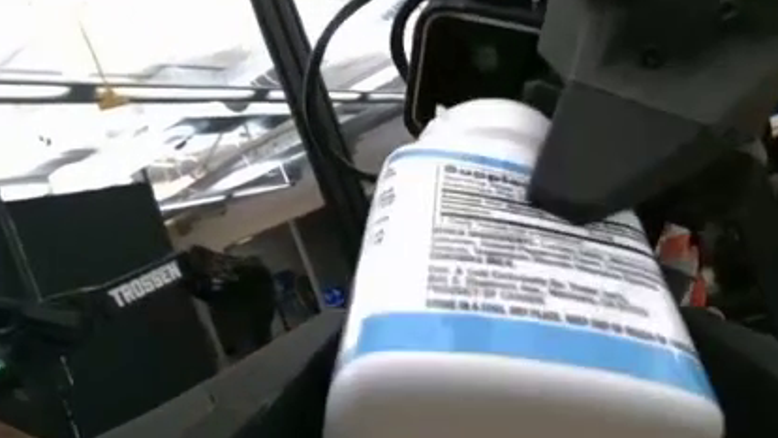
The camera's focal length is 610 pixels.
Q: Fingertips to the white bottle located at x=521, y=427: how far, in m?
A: About 0.036m
